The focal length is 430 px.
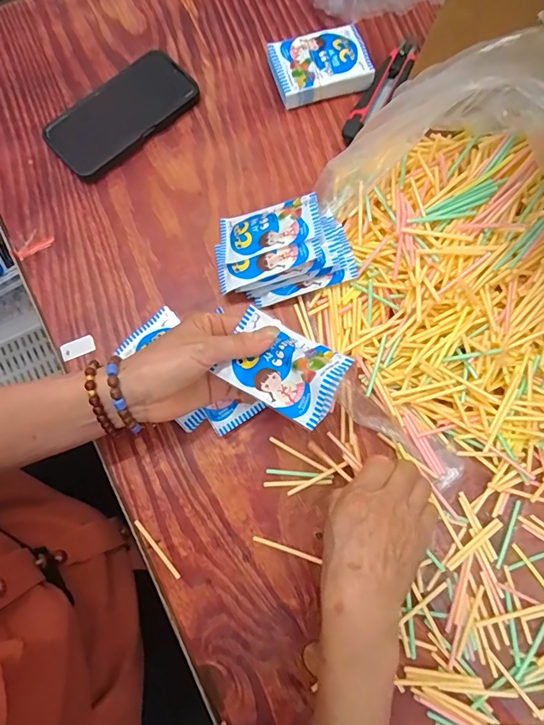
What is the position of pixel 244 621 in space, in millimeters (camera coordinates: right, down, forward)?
(-24, 225, 375)

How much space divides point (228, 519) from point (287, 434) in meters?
0.094

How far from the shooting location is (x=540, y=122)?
35.8cm

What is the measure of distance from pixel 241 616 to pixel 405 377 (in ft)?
0.850

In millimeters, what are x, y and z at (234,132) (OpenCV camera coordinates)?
(-42, -257, 484)

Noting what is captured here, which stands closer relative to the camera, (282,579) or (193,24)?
(282,579)

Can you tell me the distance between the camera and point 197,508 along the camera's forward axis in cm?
39.6

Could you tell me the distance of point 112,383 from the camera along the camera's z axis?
31.5 cm

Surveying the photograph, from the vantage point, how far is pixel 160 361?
0.324 metres

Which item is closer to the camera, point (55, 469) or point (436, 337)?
point (436, 337)

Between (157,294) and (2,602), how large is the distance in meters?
0.283

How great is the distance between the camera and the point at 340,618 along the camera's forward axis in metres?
0.302

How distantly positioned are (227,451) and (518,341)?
287mm

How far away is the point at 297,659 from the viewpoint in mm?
371

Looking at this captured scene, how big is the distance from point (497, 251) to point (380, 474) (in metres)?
0.225

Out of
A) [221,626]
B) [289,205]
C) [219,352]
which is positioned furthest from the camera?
[289,205]

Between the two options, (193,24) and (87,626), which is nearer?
(87,626)

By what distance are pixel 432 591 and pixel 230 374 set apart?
26.0cm

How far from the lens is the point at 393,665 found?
0.290 m

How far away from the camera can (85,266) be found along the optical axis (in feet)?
1.471

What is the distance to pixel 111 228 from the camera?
0.462 meters

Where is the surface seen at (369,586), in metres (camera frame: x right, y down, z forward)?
(0.070, 0.160, 0.310)

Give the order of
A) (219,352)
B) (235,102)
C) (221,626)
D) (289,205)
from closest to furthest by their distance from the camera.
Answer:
(219,352) < (221,626) < (289,205) < (235,102)
